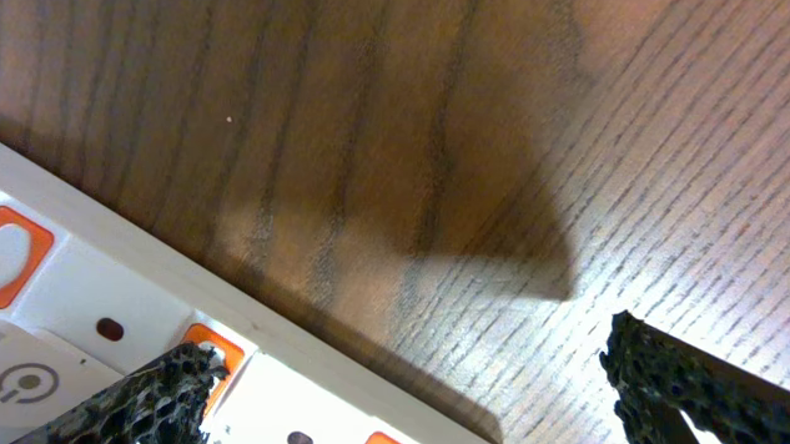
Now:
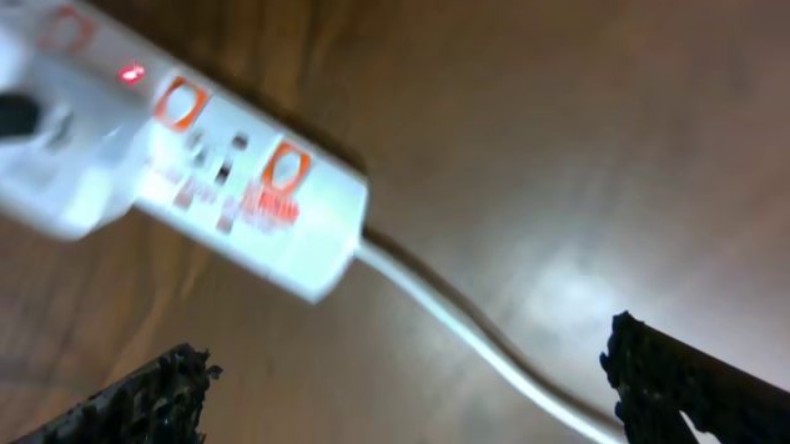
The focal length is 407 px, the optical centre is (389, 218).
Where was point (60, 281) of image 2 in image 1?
out of view
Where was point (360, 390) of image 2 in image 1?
out of view
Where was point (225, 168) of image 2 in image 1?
out of view
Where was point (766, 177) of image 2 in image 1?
out of view
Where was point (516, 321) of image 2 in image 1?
out of view
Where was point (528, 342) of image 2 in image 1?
out of view
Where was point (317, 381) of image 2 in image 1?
out of view
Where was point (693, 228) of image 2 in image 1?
out of view
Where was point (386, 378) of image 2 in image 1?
out of view
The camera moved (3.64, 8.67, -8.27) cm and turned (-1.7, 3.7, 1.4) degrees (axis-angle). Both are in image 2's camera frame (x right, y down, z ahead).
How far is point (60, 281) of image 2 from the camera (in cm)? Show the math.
Same point in image 1: out of view, so can't triangulate
Depth: about 23.2 cm
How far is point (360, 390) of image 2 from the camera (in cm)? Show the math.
Same point in image 1: out of view, so can't triangulate
Depth: about 25.0 cm
